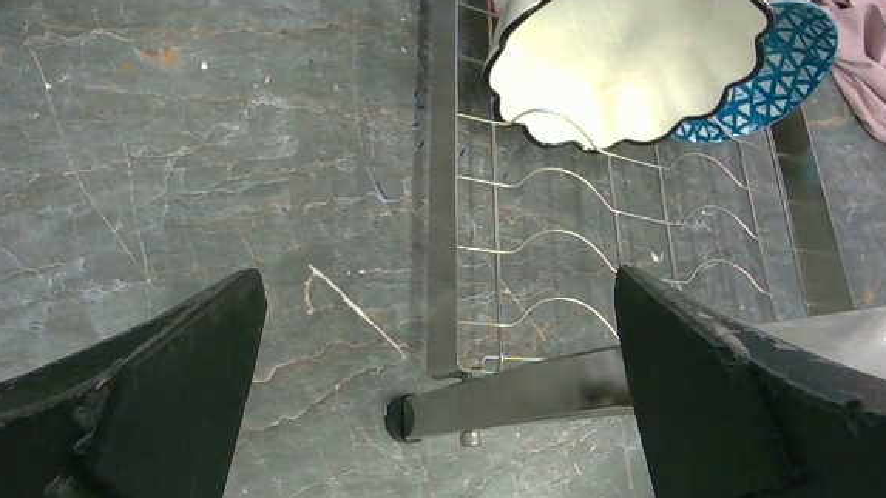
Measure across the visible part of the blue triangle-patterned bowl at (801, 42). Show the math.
True size ~ 10.7 cm
Edge pixels: (721, 141), (821, 8)
Size in the image = sqrt((821 - 721)**2 + (141 - 8)**2) = 166 px
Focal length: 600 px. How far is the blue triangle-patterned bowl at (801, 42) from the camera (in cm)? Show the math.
Distance from the camera = focal length * true size / size in the image = 600 * 10.7 / 166 = 38.7 cm
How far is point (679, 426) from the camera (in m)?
0.107
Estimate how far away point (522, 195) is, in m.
0.385
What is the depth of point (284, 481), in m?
0.266
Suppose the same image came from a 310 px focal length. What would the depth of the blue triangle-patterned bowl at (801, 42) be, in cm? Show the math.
Distance from the camera = focal length * true size / size in the image = 310 * 10.7 / 166 = 20.0 cm
